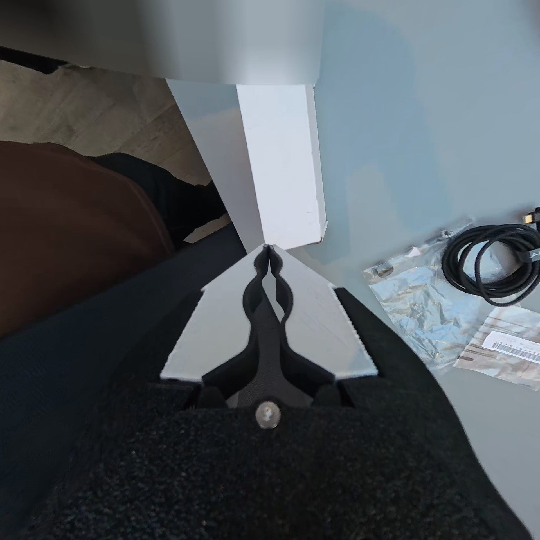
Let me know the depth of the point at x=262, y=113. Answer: 17.1 cm from the camera.
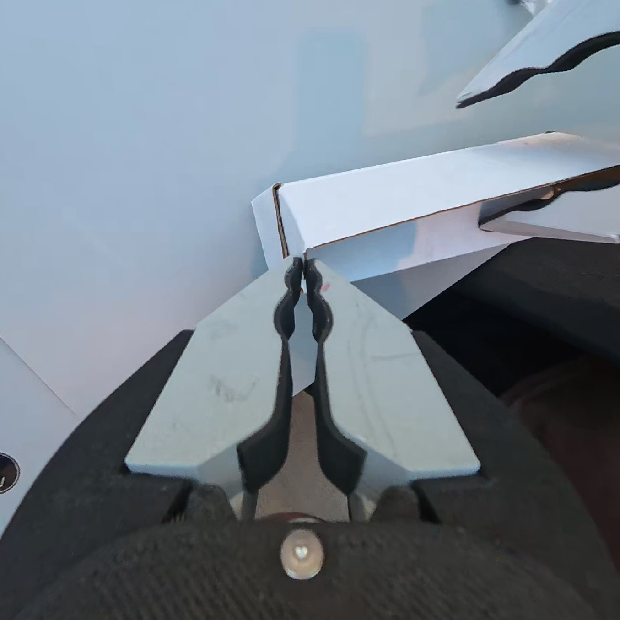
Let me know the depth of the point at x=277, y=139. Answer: 25.7 cm from the camera.
